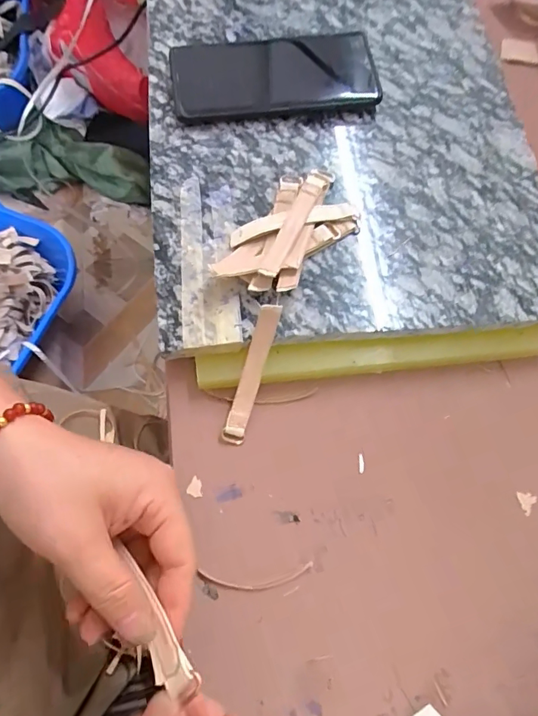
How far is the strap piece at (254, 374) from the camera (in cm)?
31.5
